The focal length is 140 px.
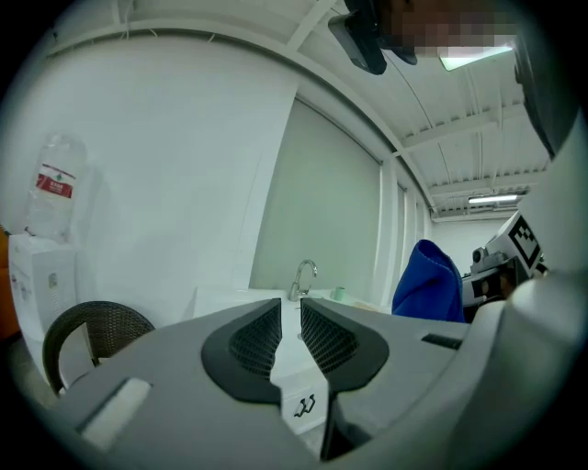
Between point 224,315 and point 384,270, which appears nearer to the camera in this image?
point 224,315

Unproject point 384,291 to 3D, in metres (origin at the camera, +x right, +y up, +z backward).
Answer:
(1.258, -0.835, -1.603)

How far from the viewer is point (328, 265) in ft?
4.131

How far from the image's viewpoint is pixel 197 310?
457 millimetres

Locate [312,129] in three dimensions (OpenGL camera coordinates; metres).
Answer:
(0.213, 1.045, -1.246)

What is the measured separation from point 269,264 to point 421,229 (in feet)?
14.255

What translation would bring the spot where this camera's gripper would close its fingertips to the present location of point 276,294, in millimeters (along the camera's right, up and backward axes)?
(-100, -309, -634)

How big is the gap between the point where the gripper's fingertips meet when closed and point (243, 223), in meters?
0.666

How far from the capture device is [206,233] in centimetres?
61.0

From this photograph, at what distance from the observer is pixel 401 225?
2.430 metres

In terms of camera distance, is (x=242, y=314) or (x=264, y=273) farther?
(x=264, y=273)

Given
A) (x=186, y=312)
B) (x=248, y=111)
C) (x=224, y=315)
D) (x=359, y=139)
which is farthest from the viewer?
(x=359, y=139)

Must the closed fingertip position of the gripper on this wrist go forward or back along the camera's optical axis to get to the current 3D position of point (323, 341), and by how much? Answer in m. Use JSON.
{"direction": "back", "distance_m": 0.033}

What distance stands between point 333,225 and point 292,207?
0.482 m

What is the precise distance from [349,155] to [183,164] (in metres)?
1.754

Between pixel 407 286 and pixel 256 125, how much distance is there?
41.47 inches

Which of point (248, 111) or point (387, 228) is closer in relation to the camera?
point (248, 111)

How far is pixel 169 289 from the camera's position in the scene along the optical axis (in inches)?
19.43

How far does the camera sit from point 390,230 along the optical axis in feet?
5.700

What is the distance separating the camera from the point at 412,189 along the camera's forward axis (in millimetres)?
2572

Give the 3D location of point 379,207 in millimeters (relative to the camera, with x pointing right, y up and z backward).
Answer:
(1362, 352, -1938)

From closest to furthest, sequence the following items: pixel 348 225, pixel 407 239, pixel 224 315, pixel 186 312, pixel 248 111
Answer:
pixel 224 315
pixel 186 312
pixel 248 111
pixel 348 225
pixel 407 239

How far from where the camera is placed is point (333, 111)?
1345mm

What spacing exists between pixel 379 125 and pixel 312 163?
1374 millimetres

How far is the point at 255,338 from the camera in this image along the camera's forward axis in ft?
0.239

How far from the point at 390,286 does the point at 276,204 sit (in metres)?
1.972

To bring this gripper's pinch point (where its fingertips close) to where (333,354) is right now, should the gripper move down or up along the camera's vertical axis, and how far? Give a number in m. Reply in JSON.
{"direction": "down", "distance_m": 0.023}
